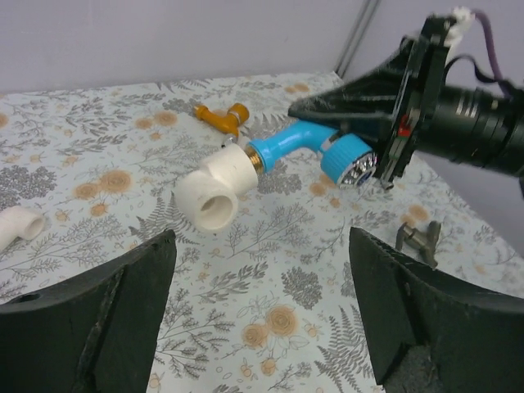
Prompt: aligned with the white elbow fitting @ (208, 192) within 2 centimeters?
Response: No.

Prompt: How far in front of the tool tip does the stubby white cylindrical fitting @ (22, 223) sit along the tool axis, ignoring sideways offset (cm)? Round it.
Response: Approximately 14 centimeters.

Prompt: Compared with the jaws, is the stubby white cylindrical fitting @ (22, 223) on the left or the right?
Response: Left.

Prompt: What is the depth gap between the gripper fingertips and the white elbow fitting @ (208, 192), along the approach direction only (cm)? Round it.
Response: Approximately 6 centimeters.

